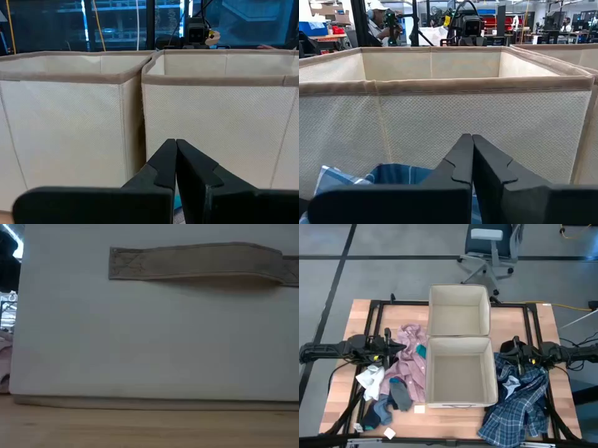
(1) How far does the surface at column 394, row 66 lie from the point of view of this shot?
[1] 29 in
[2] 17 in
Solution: 2
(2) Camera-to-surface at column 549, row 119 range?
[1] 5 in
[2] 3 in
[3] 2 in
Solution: 1
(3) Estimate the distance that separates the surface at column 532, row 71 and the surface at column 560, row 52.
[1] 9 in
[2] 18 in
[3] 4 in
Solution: 1
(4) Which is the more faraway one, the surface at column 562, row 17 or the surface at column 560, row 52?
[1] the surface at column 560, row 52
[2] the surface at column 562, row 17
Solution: 2
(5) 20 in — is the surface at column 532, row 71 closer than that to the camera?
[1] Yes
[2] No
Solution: 1
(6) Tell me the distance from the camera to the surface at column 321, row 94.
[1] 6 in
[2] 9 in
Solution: 1
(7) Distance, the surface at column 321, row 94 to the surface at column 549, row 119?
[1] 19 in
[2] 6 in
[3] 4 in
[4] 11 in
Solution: 2
